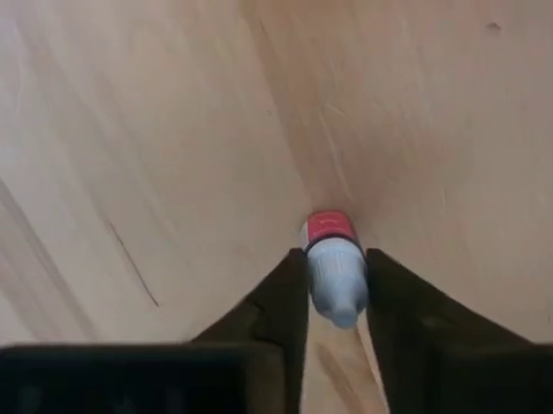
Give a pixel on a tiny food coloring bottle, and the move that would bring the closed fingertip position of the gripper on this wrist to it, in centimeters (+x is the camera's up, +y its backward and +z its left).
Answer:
(328,224), offset (1.3, -0.7, 0.3)

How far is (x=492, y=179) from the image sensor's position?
12.0cm

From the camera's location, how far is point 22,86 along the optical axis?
119 mm

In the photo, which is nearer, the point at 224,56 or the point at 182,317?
the point at 224,56

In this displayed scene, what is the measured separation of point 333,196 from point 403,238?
0.098 feet

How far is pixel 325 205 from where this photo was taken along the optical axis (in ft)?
0.412

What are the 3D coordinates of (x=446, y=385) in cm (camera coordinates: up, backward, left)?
(-2.8, -5.6, -2.6)

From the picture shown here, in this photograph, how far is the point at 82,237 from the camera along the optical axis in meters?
0.134

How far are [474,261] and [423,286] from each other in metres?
0.066

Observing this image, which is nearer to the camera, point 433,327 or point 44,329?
point 433,327

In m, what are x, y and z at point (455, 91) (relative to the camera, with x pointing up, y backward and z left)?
(0.036, -0.111, -0.056)

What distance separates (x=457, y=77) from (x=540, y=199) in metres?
0.052

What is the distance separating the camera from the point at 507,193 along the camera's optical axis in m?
0.121

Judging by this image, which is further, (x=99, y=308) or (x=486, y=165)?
(x=99, y=308)

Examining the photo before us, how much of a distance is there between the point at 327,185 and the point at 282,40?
4.7 centimetres

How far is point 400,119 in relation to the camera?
11.5 cm

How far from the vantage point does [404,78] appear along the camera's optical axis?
111mm

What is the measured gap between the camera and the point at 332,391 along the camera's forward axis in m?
0.151
